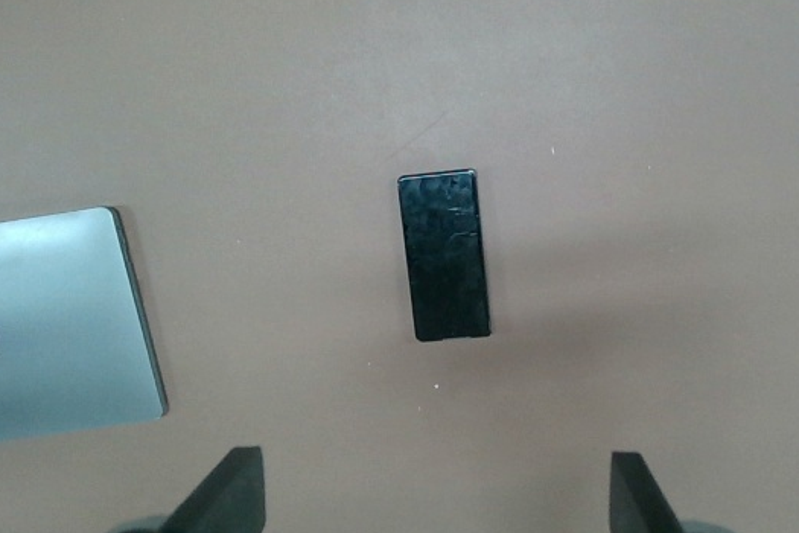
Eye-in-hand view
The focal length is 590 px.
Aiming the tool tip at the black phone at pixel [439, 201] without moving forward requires 2.5 cm to the left and 6.0 cm up.
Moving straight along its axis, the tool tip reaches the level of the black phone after 38.9 cm.
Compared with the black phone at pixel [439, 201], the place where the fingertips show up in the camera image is lower.
